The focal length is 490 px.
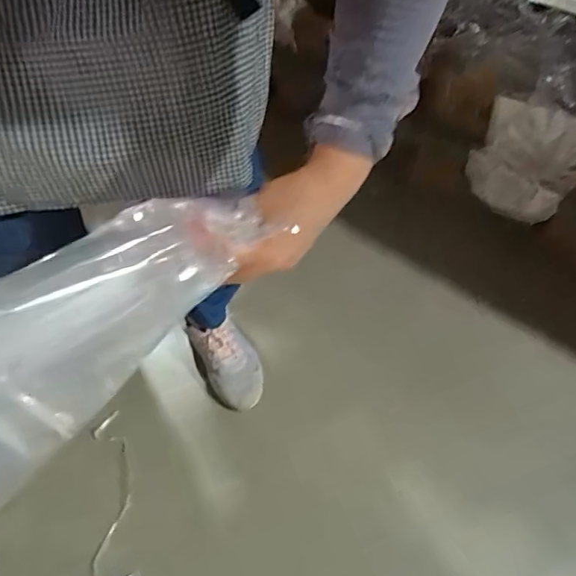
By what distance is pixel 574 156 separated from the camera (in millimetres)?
974

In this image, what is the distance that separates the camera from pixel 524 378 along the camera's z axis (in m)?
1.010

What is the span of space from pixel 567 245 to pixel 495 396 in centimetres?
39.3

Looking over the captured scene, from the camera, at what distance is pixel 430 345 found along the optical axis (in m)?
1.140

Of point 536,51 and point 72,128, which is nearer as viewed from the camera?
point 72,128

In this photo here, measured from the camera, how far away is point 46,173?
577mm

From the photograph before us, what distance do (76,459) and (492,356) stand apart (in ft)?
2.836

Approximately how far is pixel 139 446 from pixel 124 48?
631 mm

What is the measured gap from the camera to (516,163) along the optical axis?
1029 millimetres

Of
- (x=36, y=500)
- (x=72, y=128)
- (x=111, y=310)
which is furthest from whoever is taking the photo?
(x=36, y=500)

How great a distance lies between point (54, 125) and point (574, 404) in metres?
0.977

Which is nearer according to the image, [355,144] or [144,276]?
[355,144]

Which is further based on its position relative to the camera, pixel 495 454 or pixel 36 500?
pixel 495 454

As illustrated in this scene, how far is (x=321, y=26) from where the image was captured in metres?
1.216

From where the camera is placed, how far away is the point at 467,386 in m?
1.137

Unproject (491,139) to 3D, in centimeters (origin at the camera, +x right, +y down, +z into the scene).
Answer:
(43.9, -31.7, 104.9)

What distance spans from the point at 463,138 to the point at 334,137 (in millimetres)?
826

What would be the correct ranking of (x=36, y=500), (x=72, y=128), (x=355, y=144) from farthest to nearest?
(x=36, y=500)
(x=72, y=128)
(x=355, y=144)

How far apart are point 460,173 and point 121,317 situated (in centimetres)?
86.8

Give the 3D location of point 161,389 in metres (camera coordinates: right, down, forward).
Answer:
(-0.236, 0.192, 0.940)

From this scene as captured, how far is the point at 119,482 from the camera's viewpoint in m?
0.826

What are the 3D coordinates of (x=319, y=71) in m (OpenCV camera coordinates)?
(0.081, -0.527, 1.234)

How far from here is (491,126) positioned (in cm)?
106.7
